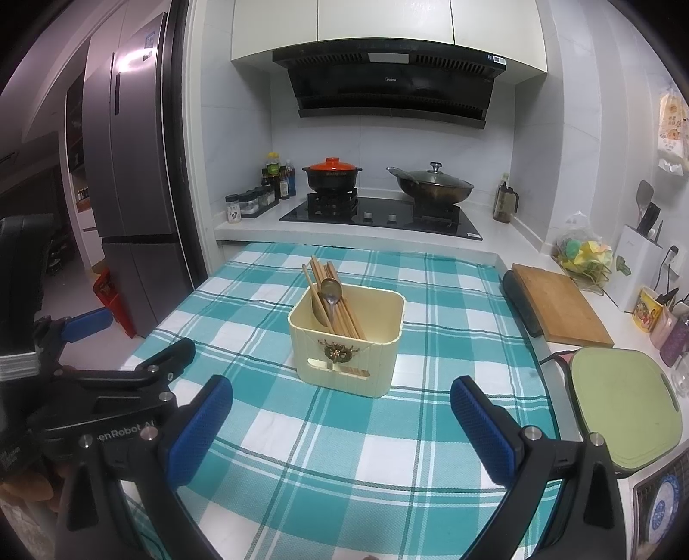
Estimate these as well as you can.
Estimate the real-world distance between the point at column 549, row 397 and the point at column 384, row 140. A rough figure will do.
1.22 m

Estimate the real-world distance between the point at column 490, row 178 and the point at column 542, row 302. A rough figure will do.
0.90 m

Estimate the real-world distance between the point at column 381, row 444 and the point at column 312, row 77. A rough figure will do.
1.27 m

